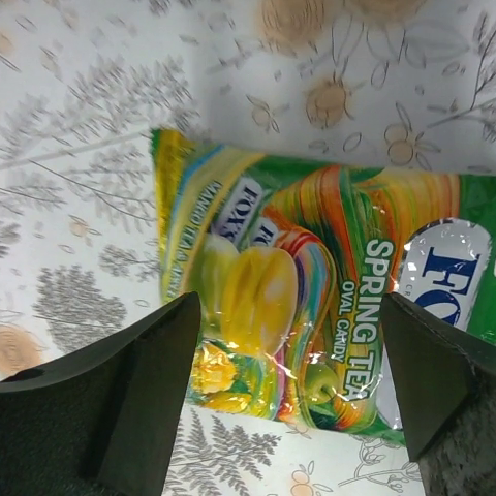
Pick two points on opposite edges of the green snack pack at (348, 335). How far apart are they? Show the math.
Real size ≈ 11.9 cm
Opposite edges: (337, 430), (369, 167)
Size in pixels = √((369 - 337)² + (430 - 167)²) = 265 px
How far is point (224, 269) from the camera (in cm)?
16.9
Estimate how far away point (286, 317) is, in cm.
16.7
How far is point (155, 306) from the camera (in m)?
0.22
